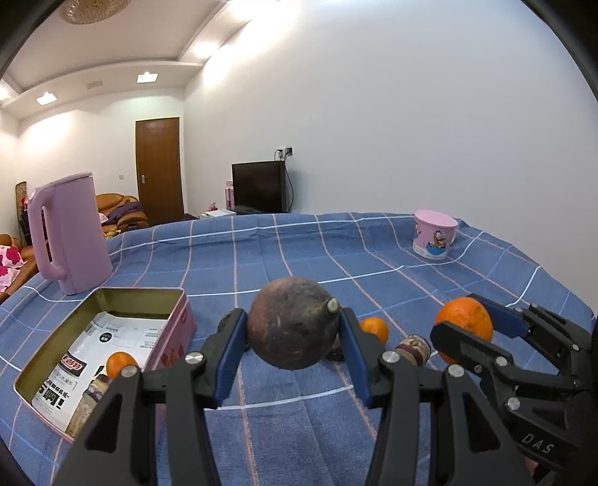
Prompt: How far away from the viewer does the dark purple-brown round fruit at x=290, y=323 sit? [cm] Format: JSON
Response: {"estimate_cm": 9.7}

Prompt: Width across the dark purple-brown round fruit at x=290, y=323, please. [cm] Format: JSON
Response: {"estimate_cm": 4.4}

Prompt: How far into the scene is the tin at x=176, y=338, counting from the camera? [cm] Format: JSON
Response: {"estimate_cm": 18.5}

